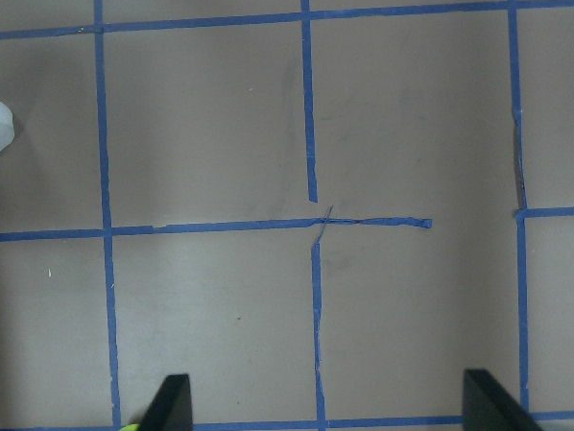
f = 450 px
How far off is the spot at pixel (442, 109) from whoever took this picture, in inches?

20.3 in

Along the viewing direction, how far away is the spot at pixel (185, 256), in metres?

0.526 m

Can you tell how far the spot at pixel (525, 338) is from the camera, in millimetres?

514 mm

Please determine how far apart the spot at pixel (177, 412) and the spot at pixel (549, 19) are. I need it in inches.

22.8 in

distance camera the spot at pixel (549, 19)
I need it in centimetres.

51.0 cm

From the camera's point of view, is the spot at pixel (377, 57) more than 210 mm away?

yes

